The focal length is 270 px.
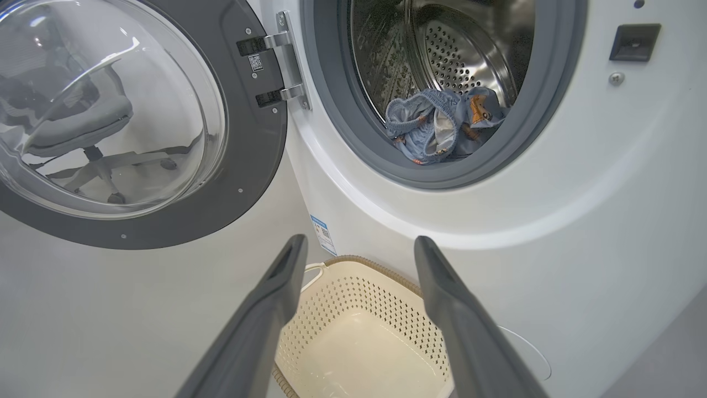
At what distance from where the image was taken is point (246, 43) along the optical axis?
0.381 meters

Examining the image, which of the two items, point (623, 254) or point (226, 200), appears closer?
point (623, 254)

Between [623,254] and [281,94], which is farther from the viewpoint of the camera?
[281,94]

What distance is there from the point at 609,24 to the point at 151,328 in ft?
2.933

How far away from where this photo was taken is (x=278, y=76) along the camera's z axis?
0.418m

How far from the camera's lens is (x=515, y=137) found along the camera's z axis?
0.249 meters

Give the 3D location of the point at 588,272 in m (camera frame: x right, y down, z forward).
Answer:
(0.219, 0.047, 0.246)

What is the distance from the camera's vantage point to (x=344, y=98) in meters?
0.434

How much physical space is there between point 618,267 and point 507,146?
0.464ft

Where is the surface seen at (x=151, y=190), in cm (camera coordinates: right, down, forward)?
(-30.2, -4.7, 39.6)

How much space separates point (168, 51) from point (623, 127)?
47.5cm

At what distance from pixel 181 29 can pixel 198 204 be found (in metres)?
0.255

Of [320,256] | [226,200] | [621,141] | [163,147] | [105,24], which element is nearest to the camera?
[621,141]

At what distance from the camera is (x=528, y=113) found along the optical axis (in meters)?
0.230

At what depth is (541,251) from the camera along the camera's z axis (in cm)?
27.1

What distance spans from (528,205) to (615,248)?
7.9 cm

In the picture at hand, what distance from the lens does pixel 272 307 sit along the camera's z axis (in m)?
0.075

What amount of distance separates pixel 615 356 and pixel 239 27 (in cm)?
60.7

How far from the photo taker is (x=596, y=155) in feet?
0.686

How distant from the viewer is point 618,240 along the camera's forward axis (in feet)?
0.704

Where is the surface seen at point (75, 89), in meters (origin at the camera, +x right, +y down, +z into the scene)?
(-0.329, -0.157, 0.302)

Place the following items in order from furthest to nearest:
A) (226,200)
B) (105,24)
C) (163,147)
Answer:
(226,200), (163,147), (105,24)

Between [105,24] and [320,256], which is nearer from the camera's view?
[105,24]
